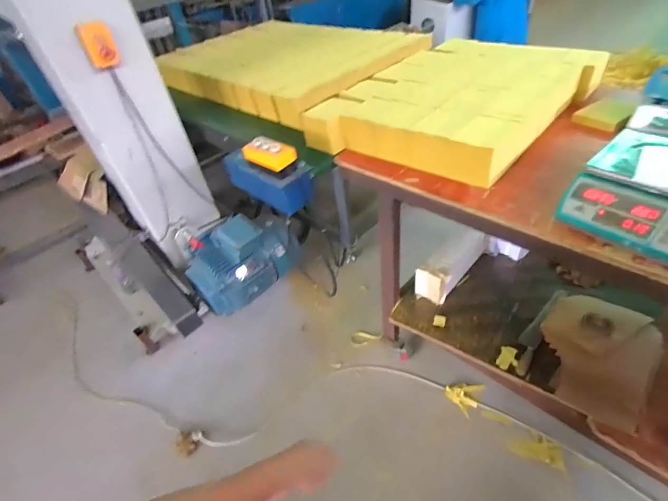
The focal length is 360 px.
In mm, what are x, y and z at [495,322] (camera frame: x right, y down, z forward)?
(541, 242, 1218)

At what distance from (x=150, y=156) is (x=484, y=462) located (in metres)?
1.60

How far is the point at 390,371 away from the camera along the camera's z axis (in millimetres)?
1387

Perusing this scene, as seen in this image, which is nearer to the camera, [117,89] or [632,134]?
[632,134]

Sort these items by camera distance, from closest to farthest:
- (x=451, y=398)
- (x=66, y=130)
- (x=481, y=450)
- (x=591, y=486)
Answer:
(x=591, y=486) < (x=481, y=450) < (x=451, y=398) < (x=66, y=130)

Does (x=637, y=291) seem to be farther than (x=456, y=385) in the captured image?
No

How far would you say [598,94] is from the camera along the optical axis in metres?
1.23

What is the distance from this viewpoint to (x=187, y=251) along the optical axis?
4.931 feet

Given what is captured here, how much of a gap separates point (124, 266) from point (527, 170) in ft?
5.25

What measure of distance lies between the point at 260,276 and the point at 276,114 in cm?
66.3

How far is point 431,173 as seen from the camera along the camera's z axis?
94.1 cm

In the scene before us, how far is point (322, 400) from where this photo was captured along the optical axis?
1.32 metres

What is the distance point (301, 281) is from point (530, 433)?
107.9 cm

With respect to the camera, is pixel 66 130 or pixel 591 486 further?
pixel 66 130

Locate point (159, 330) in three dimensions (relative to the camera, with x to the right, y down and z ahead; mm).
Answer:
(-781, 359, 1619)

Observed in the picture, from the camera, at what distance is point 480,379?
4.700 feet

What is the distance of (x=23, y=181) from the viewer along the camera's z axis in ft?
6.21

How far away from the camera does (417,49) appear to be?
1452 millimetres

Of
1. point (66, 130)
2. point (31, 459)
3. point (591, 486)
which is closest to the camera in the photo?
point (591, 486)

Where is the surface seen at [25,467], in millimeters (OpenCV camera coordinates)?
(-1297, 913, 1526)

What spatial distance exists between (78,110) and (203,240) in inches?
23.84

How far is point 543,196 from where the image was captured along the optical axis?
82.3 centimetres

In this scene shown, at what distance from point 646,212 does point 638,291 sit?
2.001 feet
